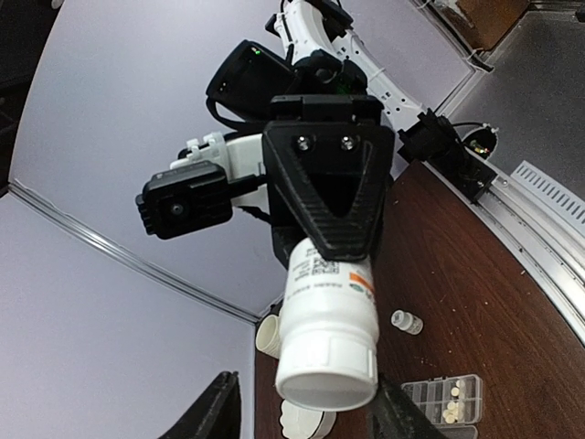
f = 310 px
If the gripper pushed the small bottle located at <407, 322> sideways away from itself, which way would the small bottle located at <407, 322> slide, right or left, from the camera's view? right
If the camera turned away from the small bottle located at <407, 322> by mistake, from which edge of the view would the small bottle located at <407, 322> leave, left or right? right
